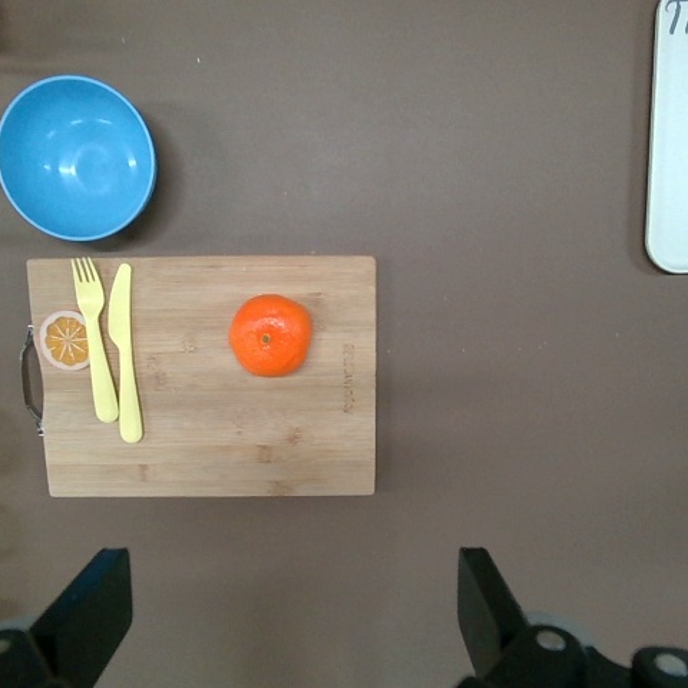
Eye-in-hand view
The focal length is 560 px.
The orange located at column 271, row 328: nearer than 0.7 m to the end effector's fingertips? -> yes
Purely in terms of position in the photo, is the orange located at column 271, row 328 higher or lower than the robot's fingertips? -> higher
